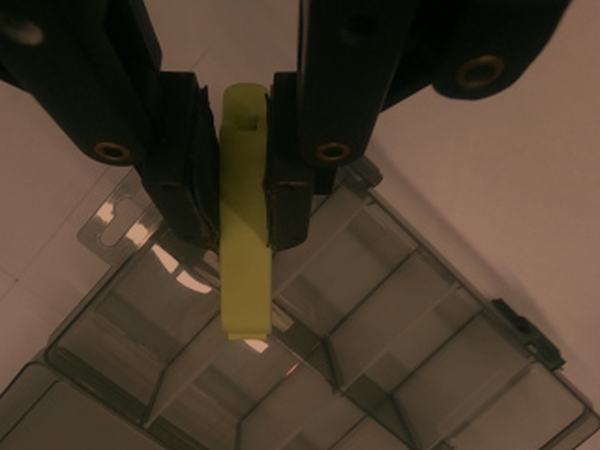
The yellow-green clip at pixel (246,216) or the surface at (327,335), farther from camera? surface at (327,335)
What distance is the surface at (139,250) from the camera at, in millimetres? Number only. 143
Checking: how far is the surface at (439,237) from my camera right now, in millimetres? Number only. 197
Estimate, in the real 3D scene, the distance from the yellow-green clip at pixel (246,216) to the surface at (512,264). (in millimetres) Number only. 166
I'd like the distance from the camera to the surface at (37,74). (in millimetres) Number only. 51
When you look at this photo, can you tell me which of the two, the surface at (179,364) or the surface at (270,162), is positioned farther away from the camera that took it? surface at (179,364)
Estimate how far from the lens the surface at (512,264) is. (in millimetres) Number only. 206
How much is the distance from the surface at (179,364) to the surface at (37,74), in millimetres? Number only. 155
